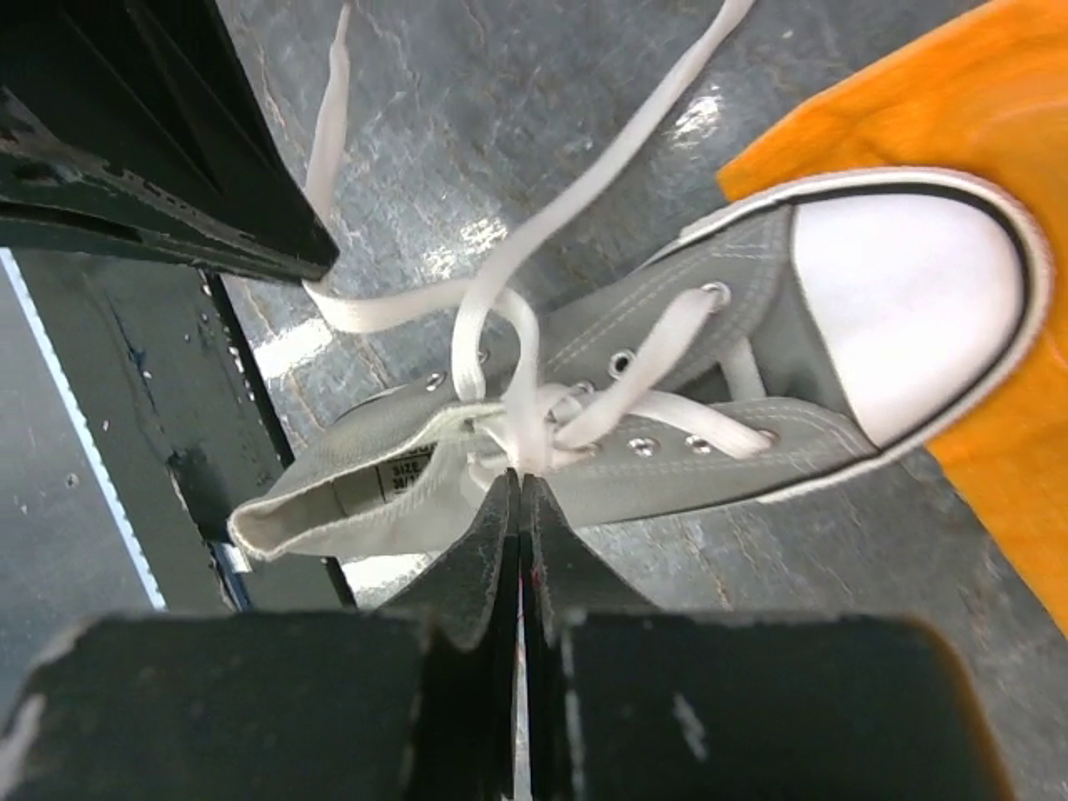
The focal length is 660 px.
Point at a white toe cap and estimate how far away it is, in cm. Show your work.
Location: (910, 276)
Edge pixels: (877, 196), (960, 393)
Size in the image = √((960 - 877)² + (393 - 196)²) = 214 px
True size ≈ 5.7 cm
Distance = focal length · true size / size in the image = 660 · 5.7 / 214 = 17.6 cm
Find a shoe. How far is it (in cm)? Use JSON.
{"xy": [828, 317], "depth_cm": 17.2}
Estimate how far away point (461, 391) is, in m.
0.202
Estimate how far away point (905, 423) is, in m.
0.179
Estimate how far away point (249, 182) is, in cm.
15.3
